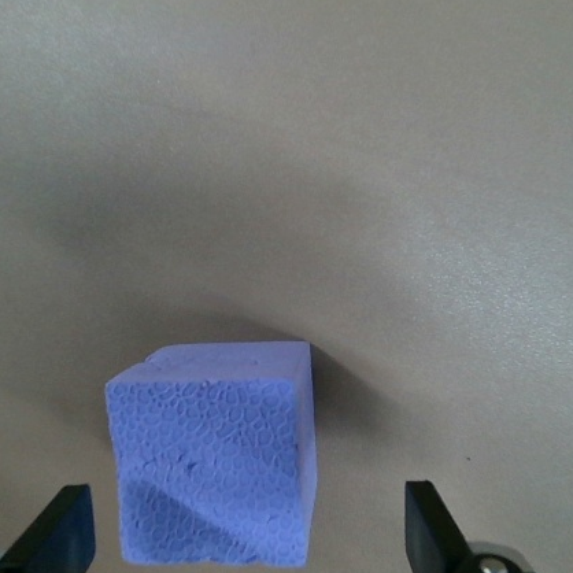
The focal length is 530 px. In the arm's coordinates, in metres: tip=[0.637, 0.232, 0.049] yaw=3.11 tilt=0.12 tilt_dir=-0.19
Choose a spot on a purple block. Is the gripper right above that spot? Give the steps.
Purple block: at (210, 418)
Spot straight below the gripper: (250, 489)
Offset right in the picture ≈ -0.009 m
Offset up in the picture ≈ 0.027 m
Picture right, in the arm's axes = (cos(yaw), sin(yaw)) = (cos(3.11), sin(3.11)) = (-1.000, 0.032)
Picture up, in the arm's axes = (-sin(yaw), cos(yaw)) = (-0.032, -1.000)
Move = offset right · picture right + offset up · picture up = -0.009 · (-1.000, 0.032) + 0.027 · (-0.032, -1.000) = (0.008, -0.027) m
Goal = tip + move = (0.637, 0.232) + (0.008, -0.027) = (0.645, 0.205) m
Length of the move = √(0.008² + (-0.027)²) = 0.028 m
Lined up (within 0.02 m)? 0.028 ≥ 0.02, so no
